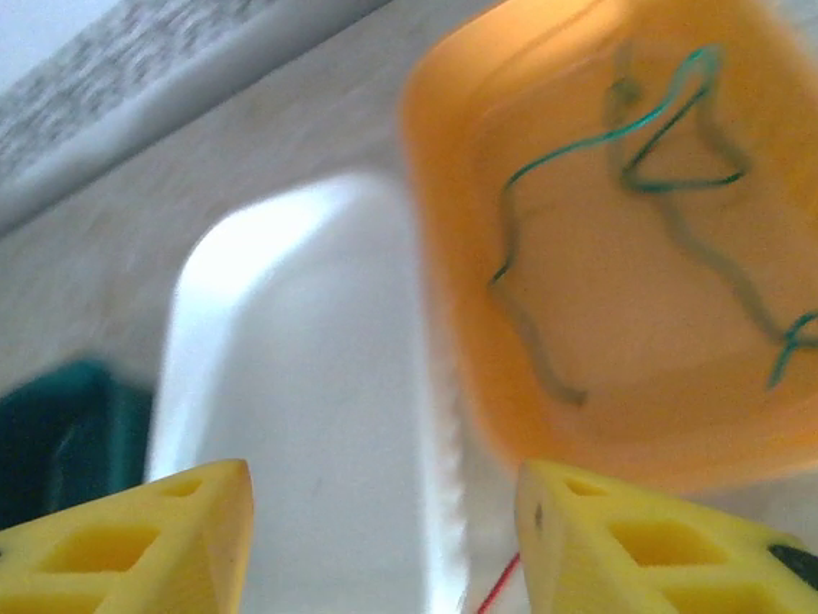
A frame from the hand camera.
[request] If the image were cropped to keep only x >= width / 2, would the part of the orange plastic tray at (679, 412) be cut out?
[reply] no
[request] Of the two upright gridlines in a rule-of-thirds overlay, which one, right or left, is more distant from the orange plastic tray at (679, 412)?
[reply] left
